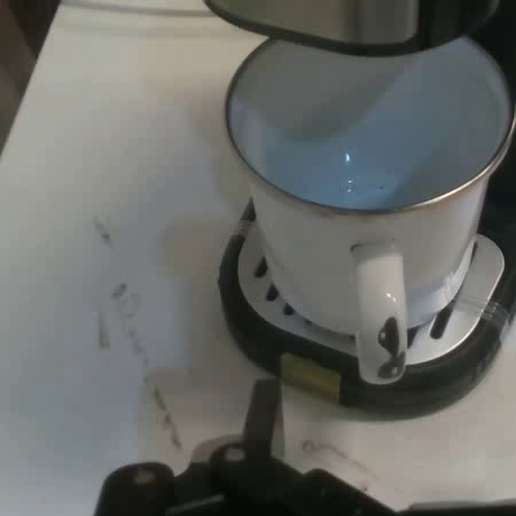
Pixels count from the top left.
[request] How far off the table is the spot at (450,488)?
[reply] 0.0 inches
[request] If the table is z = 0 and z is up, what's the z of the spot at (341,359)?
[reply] 0.8 inches
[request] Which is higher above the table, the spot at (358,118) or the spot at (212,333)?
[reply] The spot at (358,118)
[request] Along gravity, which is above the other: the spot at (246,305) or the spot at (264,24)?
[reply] The spot at (264,24)
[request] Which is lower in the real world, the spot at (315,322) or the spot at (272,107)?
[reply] The spot at (315,322)
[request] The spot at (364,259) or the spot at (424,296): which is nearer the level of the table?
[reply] The spot at (424,296)
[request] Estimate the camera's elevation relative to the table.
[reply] 9.6 inches
